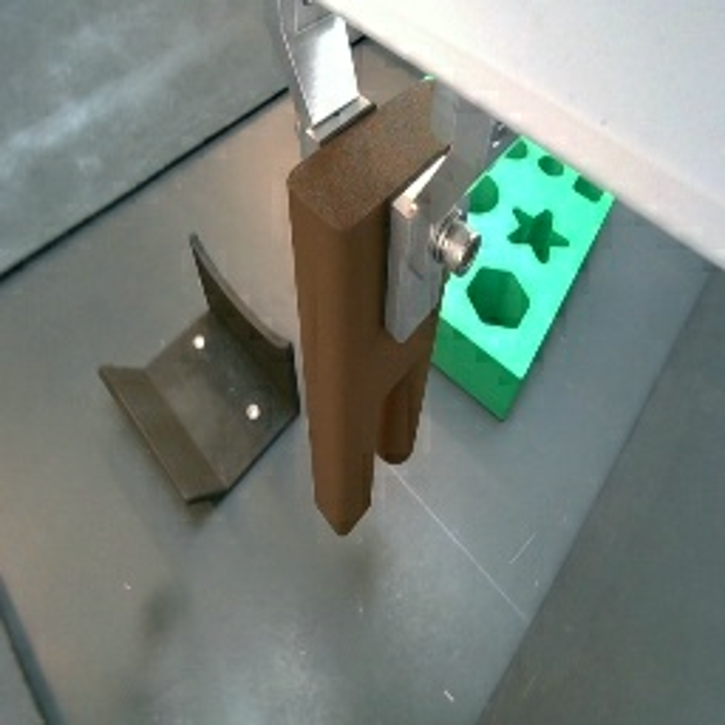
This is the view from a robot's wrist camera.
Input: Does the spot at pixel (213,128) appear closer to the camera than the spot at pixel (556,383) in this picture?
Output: No
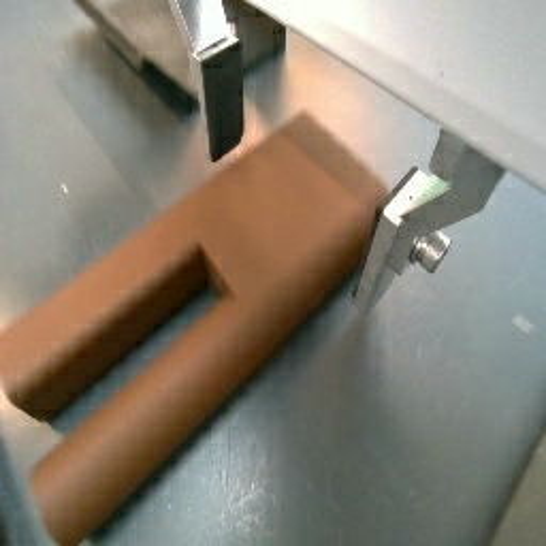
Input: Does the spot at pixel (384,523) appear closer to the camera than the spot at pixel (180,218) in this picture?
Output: Yes
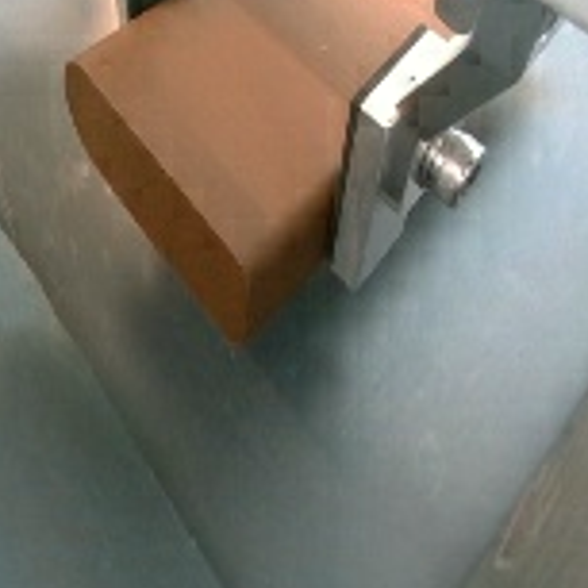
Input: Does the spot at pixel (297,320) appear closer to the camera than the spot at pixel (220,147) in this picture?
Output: No
